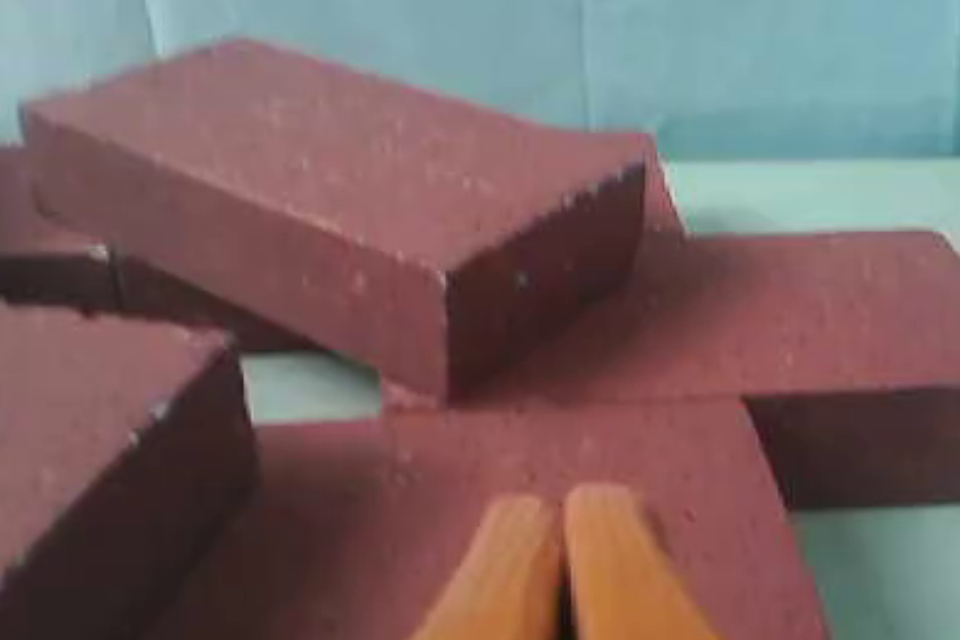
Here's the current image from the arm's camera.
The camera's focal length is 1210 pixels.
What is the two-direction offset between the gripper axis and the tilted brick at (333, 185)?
The gripper should go 8.2 cm left and 5.5 cm down.
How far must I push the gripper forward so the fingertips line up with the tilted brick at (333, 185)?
That'd be 31.3 cm.
